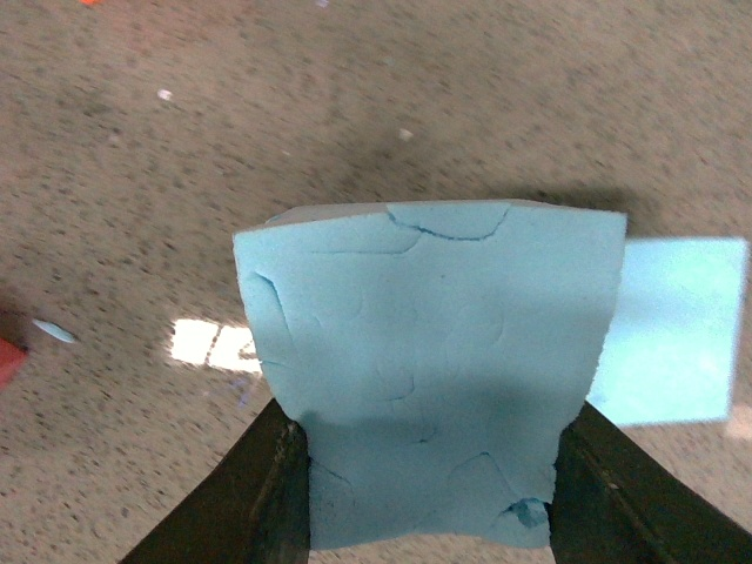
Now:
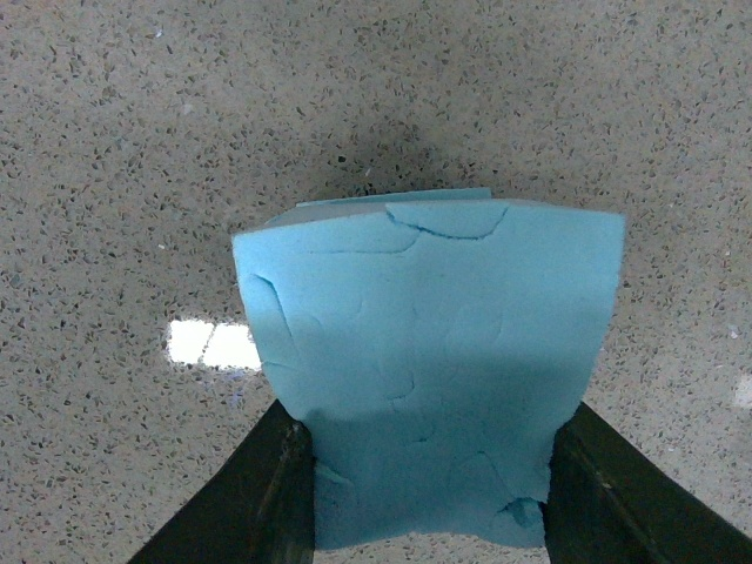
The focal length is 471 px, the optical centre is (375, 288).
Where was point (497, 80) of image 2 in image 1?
[688, 128]
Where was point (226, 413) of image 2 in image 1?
hidden
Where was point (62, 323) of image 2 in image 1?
hidden
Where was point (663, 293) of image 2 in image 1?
out of view
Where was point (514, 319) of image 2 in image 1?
moved
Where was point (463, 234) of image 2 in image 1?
moved
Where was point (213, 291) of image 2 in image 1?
hidden
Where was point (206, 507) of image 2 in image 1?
on the gripper
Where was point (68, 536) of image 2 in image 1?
hidden
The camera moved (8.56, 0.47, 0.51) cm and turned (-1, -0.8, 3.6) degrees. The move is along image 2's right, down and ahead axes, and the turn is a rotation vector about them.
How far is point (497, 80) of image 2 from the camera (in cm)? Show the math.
Match in image 1: (688, 128)
Lens distortion: small
Without the rotation = (688, 128) rotated by (1, 0.8, -3.6) degrees = (689, 97)
Disparity in x = 689 - 497 = 192 px
Pixels from centre = 689 - 375 = 314 px
Depth = (focal length * move right - pixels from centre * move ahead) / disparity = (471 * 8.56 - 314 * 0.51) / 192 = (4031.76 - 160.14) / 192 = 3871.62 / 192 = 20.2 cm
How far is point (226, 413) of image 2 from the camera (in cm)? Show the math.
Match in image 1: hidden, so can't triangulate
Depth: about 20.3 cm
